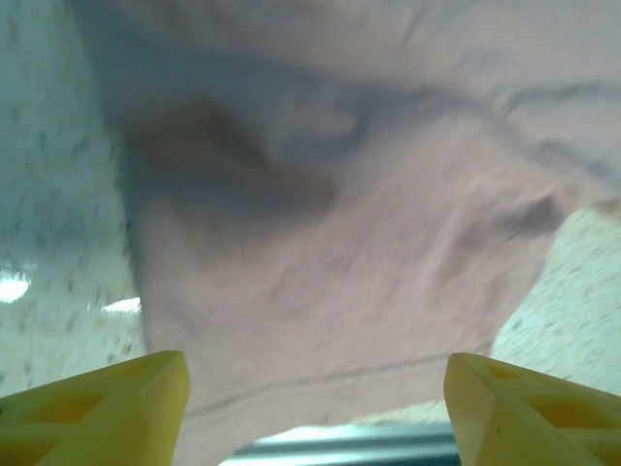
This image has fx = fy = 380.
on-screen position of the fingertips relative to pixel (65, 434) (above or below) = above
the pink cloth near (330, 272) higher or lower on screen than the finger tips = higher
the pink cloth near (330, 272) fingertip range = 68 mm
